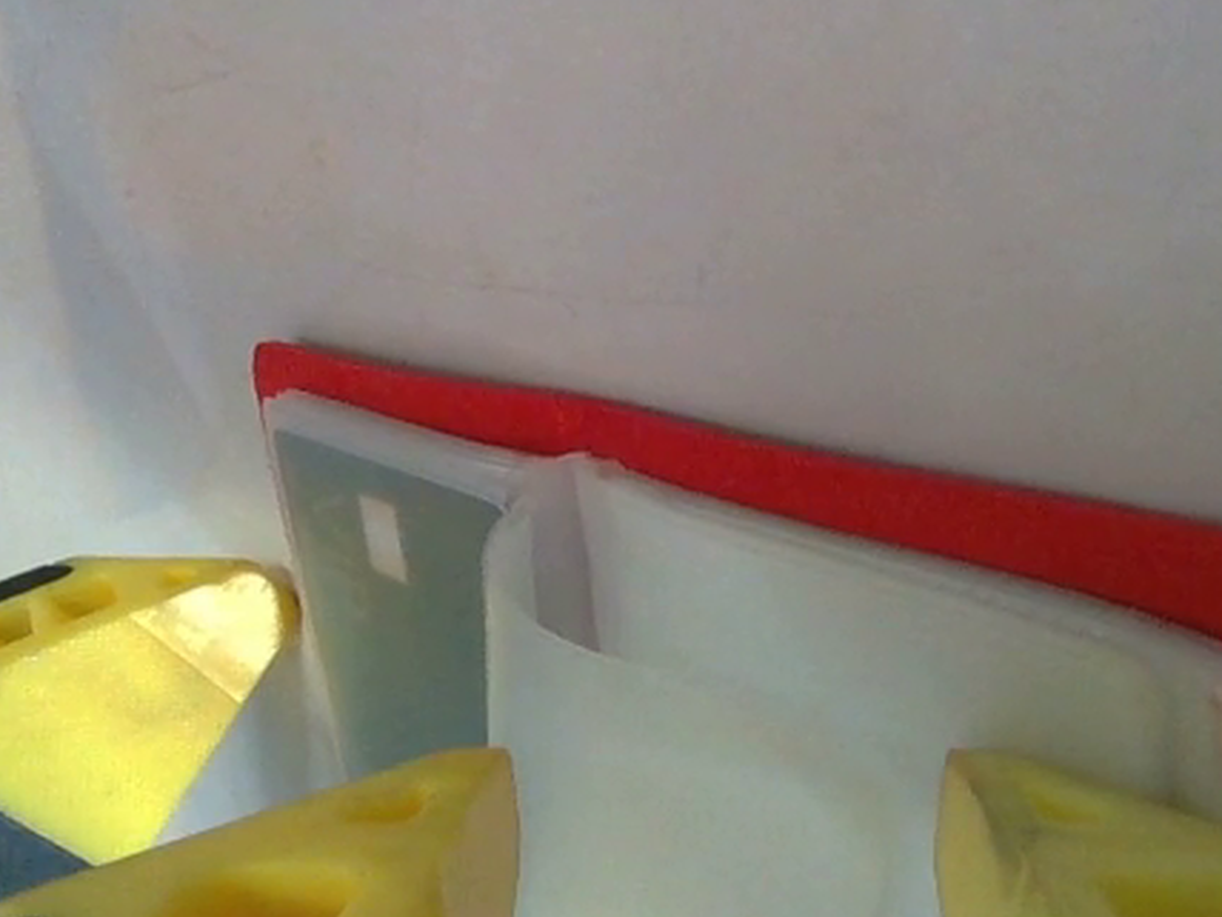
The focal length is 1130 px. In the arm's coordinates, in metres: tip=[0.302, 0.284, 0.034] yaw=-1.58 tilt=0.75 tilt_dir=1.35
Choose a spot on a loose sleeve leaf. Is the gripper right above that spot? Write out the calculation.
Loose sleeve leaf: pixel (718, 829)
Going straight down, the gripper lands at: (830, 728)
Offset right in the picture ~ -0.013 m
Offset up in the picture ~ -0.017 m
Picture right, in the arm's axes = (cos(yaw), sin(yaw)) = (cos(-1.58), sin(-1.58)) = (-0.009, -1.000)
Picture up, in the arm's axes = (-sin(yaw), cos(yaw)) = (1.000, -0.009)
Move = offset right * picture right + offset up * picture up = -0.013 * (-0.009, -1.000) + (-0.017) * (1.000, -0.009) = (-0.017, 0.013) m
Goal = tip + move = (0.302, 0.284) + (-0.017, 0.013) = (0.285, 0.297) m
Length of the move = sqrt((-0.017)**2 + 0.013**2) = 0.021 m
Lined up (within 0.02 m)? 0.021 >= 0.02, so no
